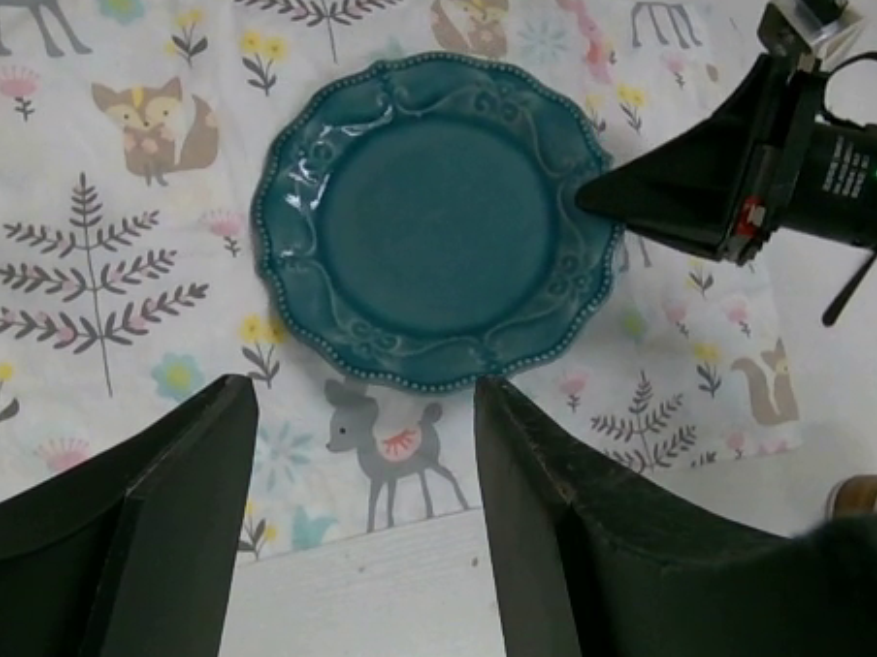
> How much reach is still needed along the approach axis to get level with the plate near (429,252)?
Roughly 9.1 inches.
> How much further along its pointing direction must the tool tip go to reach the level of the cloth near (105,97)?
The cloth near (105,97) is 10.6 inches ahead.
> Should the end effector go left or right so it's aligned with the plate near (429,252)?
Right, as far as I can tell.
> Align with the cloth near (105,97): left or right?
For the cloth near (105,97), it's left.
